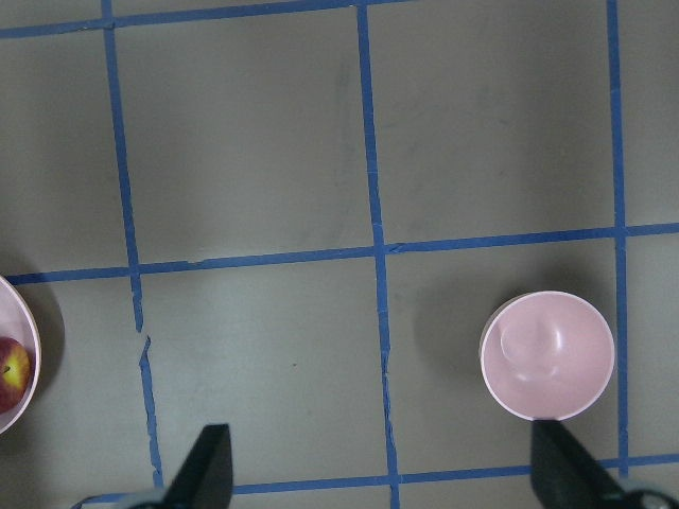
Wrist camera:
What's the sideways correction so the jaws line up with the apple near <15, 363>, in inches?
12.8 inches to the left
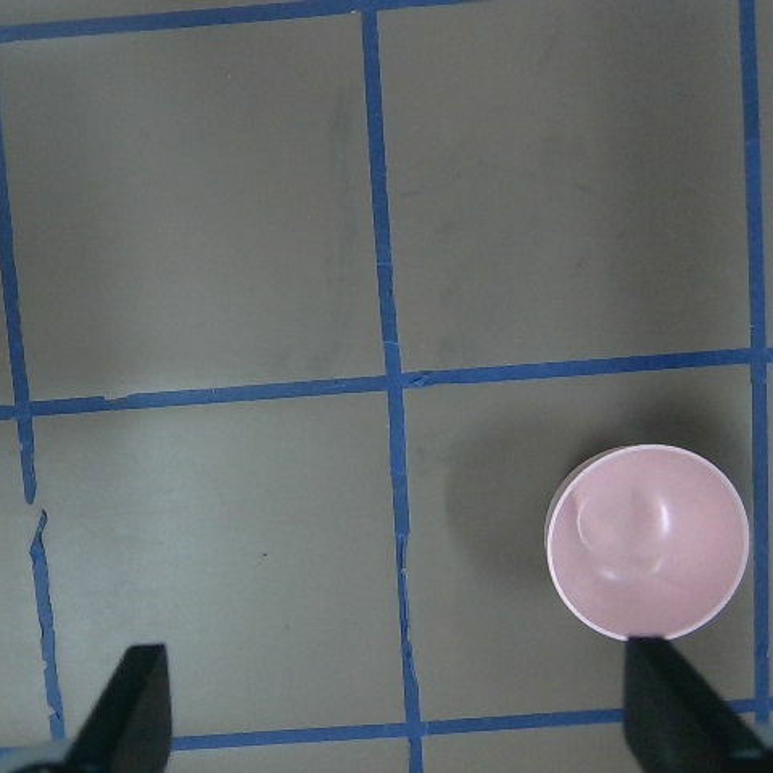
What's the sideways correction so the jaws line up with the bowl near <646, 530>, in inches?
7.4 inches to the right
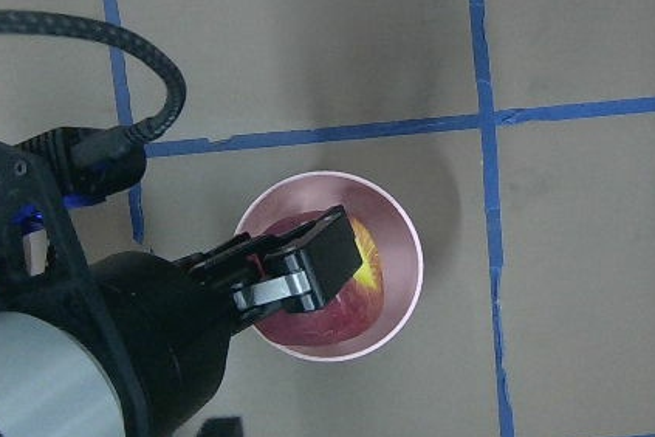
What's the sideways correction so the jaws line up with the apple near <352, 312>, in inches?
1.8 inches to the left
